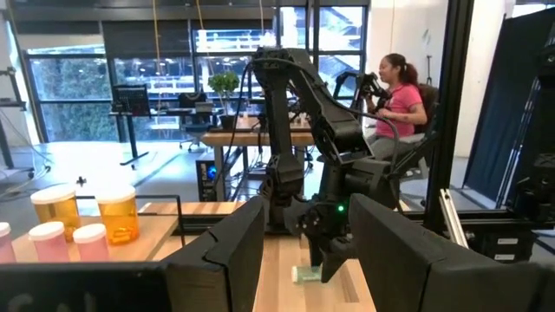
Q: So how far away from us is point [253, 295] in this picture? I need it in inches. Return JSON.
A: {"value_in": 3.4}
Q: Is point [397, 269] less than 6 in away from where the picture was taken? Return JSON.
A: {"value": true}
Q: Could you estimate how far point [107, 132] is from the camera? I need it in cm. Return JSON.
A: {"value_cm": 426.1}
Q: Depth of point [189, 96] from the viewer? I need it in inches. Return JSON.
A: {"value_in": 157.0}
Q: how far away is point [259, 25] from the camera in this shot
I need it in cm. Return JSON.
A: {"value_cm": 393.3}
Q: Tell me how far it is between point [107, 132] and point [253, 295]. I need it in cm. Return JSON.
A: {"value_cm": 495.9}
